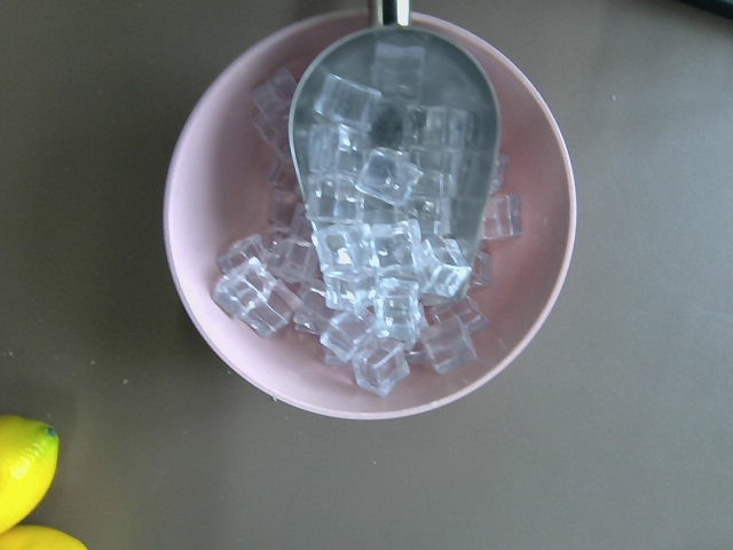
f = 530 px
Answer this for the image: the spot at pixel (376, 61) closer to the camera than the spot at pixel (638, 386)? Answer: Yes.
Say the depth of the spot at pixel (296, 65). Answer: 0.269m.
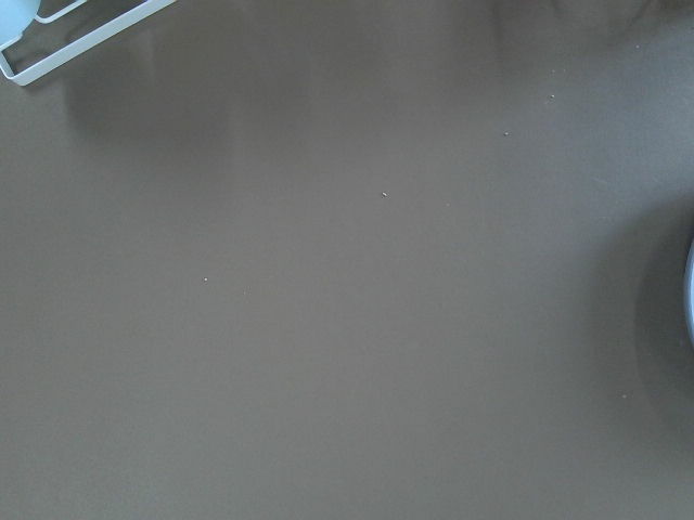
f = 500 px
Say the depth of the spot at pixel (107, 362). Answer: 0.371m.
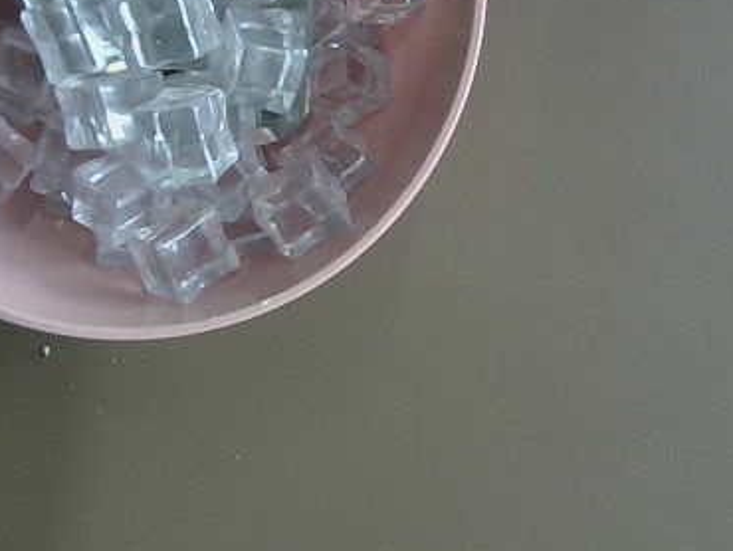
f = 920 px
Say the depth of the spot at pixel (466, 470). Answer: 0.374m.
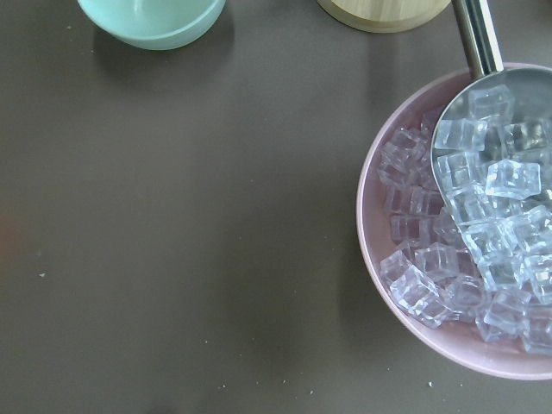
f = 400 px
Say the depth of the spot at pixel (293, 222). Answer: 0.354m.
